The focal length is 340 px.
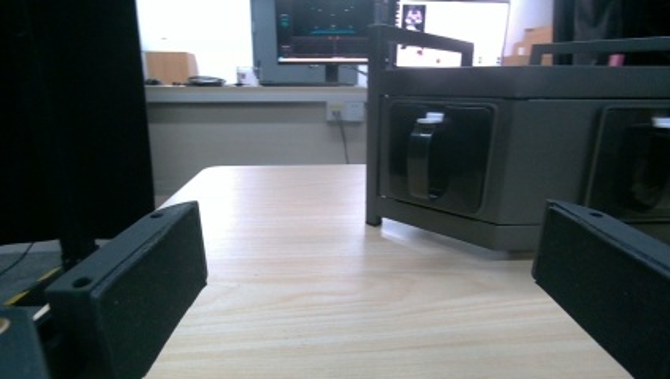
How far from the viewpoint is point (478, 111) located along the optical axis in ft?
0.80

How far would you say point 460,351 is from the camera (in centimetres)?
17.2

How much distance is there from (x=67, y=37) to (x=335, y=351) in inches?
57.04

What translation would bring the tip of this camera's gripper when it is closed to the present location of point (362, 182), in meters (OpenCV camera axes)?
(0.032, -0.017, 0.393)

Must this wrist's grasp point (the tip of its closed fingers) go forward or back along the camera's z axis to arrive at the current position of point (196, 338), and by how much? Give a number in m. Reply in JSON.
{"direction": "forward", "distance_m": 0.063}

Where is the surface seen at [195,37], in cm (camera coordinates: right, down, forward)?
(-132.9, -146.6, 327.2)

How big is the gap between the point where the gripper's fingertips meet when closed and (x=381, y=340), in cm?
9.8

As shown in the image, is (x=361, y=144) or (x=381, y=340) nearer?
(x=381, y=340)

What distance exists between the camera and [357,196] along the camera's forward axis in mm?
438

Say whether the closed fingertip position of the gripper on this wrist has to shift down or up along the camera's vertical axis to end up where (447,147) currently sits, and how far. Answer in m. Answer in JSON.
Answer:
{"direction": "up", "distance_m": 0.039}

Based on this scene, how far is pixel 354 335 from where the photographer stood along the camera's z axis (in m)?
0.18

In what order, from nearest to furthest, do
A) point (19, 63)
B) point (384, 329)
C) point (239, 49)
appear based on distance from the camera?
point (384, 329), point (19, 63), point (239, 49)

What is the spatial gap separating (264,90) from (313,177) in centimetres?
113.8

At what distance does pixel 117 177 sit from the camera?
126.9 cm

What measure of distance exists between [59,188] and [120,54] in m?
0.52

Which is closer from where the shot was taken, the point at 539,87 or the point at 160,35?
the point at 539,87

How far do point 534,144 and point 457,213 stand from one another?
0.07 m

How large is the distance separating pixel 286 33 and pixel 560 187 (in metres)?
1.81

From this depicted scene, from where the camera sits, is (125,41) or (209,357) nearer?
(209,357)

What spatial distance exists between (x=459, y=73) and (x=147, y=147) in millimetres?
1285

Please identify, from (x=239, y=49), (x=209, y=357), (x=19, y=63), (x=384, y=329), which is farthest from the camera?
(x=239, y=49)

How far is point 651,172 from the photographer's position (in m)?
0.23

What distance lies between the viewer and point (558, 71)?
0.22m

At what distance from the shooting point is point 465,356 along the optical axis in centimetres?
16.8

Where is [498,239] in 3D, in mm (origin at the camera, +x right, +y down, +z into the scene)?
(122, 37, 252)

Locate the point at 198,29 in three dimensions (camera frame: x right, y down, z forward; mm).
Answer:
(-1288, -1528, 3243)

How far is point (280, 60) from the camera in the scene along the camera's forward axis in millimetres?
1841
